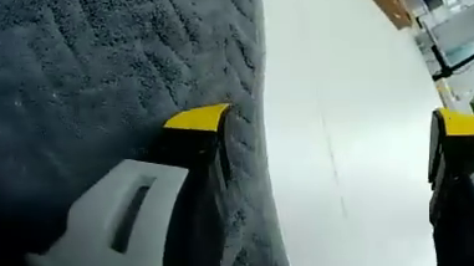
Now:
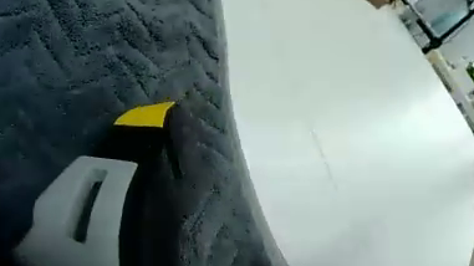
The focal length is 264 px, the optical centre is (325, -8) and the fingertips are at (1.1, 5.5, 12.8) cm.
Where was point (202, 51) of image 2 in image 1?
[239, 58]
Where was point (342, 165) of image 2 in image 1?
[354, 185]
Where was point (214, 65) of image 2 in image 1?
[250, 74]
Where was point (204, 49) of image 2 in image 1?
[242, 55]
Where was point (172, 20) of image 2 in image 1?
[212, 19]
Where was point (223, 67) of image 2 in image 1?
[258, 77]
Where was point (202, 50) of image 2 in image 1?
[239, 56]
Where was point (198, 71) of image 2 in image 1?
[233, 80]
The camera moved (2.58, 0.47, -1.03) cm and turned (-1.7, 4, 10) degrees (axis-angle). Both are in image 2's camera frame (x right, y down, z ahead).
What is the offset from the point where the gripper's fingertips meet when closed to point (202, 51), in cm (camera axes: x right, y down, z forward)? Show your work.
Match in image 1: (239, 58)
Lens distortion: too large to triangulate
Depth by eye ≈ 15.3 cm
Right of the camera ≈ -7.9 cm
Down from the camera ≈ 3.8 cm
From the fingertips = (right, down, depth) − fingertips = (-7.9, 3.8, 15.3) − (1.1, 5.5, 12.8) = (-9.0, -1.7, 2.5) cm
Between the fingers? no
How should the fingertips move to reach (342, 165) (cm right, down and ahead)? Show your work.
Match in image 1: (354, 185)
Lens distortion: too large to triangulate
Depth by eye ≈ 19.7 cm
Right of the camera ≈ 1.6 cm
Down from the camera ≈ 15.4 cm
From the fingertips = (right, down, depth) − fingertips = (1.6, 15.4, 19.7) − (1.1, 5.5, 12.8) = (0.5, 9.9, 6.9) cm
Between the fingers? no
